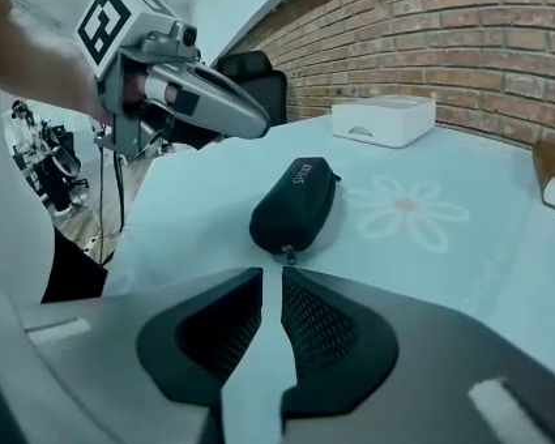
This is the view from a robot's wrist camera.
**Question:** Is pixel (197, 230) in excess of 12 cm from the lens? Yes or no?
**Answer:** Yes.

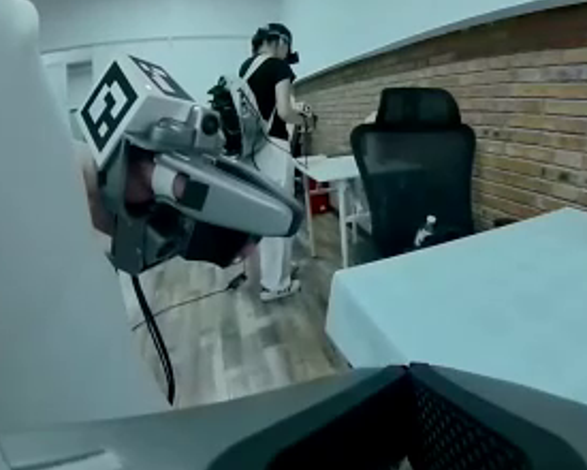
**Question:** Is pixel (329, 120) in excess of 140 cm from the lens? Yes or no?
**Answer:** Yes.

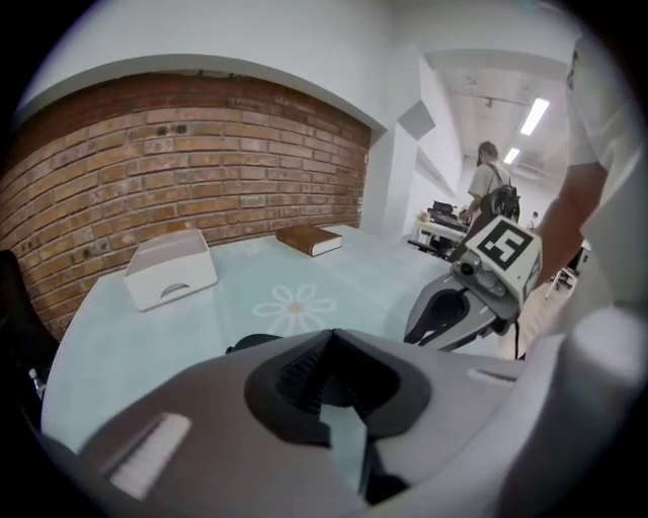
**Question:** Is pixel (393, 157) in excess of 40 cm from the lens? Yes or no?
**Answer:** Yes.

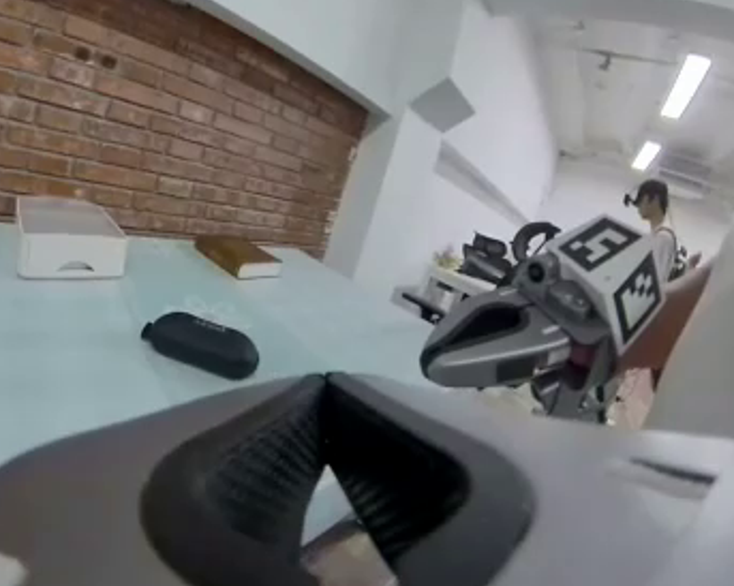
**Question:** Is pixel (572, 155) in excess of 300 cm from the lens? Yes or no?
**Answer:** Yes.

